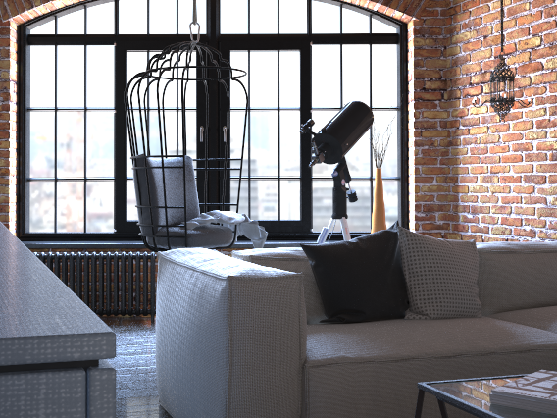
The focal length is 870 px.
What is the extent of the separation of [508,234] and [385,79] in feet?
127

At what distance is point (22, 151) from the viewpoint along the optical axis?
6322mm

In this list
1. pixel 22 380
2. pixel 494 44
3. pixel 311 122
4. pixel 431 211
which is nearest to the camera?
pixel 22 380

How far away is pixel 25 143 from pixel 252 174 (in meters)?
37.8

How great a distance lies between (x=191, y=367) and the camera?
3007 mm

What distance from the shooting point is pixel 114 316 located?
243 inches

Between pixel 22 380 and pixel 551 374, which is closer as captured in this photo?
pixel 22 380

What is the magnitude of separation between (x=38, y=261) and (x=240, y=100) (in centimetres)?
4327

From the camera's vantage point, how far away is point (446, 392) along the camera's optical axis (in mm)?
2254

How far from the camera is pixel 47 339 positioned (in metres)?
0.55

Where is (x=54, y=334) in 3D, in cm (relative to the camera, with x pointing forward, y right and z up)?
(56, -15, -8)

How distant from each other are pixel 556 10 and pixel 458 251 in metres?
2.13

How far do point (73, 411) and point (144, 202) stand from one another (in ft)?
13.7

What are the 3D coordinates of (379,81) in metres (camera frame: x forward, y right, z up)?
(43.62, 5.08, 6.37)

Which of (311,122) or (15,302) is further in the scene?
(311,122)

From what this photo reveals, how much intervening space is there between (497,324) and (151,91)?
135ft

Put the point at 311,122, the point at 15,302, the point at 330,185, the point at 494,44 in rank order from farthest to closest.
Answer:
the point at 330,185
the point at 494,44
the point at 311,122
the point at 15,302

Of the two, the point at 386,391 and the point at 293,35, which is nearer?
the point at 386,391

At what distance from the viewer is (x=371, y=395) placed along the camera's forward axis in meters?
2.91

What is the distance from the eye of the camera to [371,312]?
3.46 m

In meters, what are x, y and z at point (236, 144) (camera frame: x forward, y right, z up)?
(44.02, -2.12, 3.27)

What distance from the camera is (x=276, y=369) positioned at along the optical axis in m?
2.80

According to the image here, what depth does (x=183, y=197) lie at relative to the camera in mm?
4954
